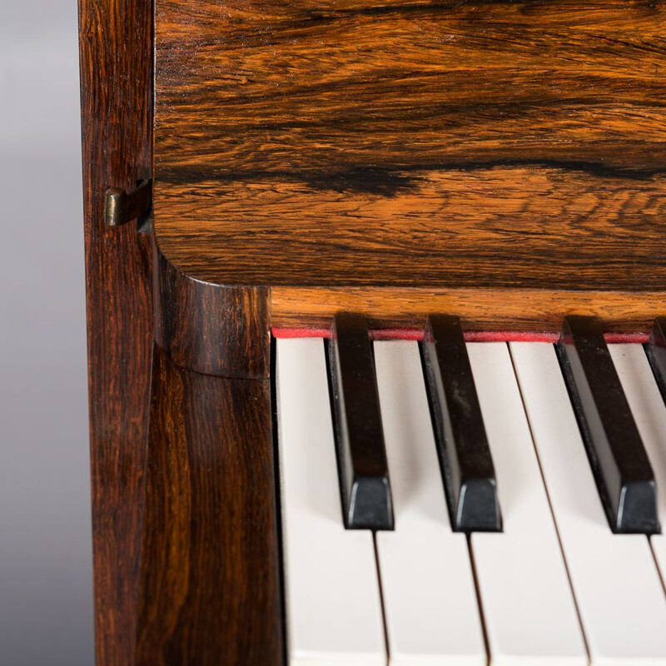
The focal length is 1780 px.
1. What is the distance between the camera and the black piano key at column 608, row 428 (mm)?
498 mm.
